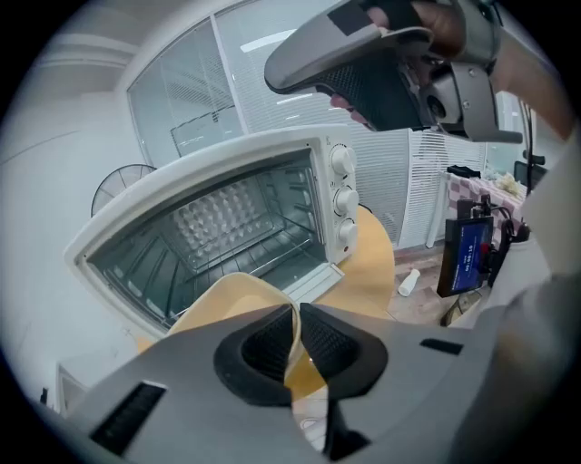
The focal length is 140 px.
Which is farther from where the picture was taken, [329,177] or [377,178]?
[377,178]

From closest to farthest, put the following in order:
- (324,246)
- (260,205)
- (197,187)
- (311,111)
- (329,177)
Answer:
(197,187) < (329,177) < (324,246) < (260,205) < (311,111)

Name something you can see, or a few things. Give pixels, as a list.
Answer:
- wire rack (228, 227)

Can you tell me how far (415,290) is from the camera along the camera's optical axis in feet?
3.326

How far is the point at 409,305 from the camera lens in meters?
0.937

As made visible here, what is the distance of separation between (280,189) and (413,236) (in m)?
1.499

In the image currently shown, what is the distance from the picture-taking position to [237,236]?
15.49 inches

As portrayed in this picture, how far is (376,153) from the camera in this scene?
765 mm

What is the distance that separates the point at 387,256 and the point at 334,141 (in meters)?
0.271

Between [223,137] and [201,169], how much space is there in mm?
1015

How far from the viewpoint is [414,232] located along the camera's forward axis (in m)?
1.084

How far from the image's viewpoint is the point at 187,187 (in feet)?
0.338

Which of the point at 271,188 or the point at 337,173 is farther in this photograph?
the point at 271,188

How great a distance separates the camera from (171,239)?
286 millimetres

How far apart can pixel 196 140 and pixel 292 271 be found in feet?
3.902

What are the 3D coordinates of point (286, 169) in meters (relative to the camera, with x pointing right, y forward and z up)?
(-0.011, 0.233, 0.113)

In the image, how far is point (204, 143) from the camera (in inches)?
32.12

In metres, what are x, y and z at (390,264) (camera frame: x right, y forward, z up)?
(0.216, 0.260, -0.070)
